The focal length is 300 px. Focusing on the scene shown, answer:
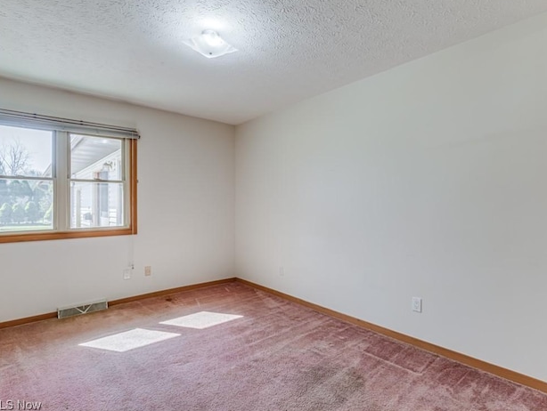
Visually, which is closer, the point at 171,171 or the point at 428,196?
the point at 428,196

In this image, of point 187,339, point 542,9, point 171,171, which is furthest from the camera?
point 171,171

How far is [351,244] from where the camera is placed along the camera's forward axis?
10.4 ft

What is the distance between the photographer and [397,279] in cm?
278

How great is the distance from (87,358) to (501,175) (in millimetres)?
3427

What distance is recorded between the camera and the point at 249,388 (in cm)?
205

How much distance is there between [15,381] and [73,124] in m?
2.46

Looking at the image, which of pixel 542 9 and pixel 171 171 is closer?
pixel 542 9

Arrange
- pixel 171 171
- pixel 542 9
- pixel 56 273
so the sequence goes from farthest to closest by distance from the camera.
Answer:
pixel 171 171 → pixel 56 273 → pixel 542 9

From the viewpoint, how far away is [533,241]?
80.9 inches

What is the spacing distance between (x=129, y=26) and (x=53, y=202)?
2196 millimetres

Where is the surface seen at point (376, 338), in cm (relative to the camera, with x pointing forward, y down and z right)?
(279, 121, 94)

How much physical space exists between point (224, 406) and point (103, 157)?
10.2ft

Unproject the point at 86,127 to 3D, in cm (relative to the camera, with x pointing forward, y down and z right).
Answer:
(340, -88, -210)

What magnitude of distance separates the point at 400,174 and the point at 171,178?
2.86 m

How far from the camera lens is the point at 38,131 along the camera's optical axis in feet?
10.4

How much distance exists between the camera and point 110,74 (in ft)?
9.34

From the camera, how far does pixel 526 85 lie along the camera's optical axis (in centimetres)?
208

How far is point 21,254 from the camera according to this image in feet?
10.0

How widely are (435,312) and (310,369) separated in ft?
3.75

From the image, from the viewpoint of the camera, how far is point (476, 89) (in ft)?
7.57

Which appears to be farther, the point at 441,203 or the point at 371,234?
the point at 371,234

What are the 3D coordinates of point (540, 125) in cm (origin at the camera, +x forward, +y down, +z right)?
(203, -53, 177)
